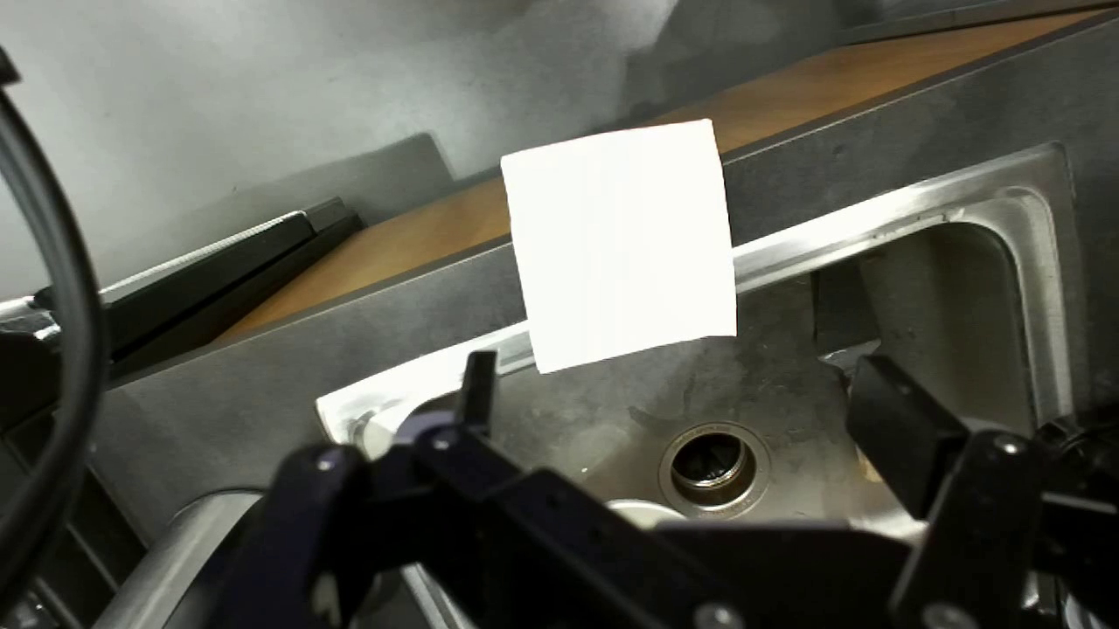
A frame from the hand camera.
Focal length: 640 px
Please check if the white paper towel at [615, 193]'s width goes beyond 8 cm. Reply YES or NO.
YES
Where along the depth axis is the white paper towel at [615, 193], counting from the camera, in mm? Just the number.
425
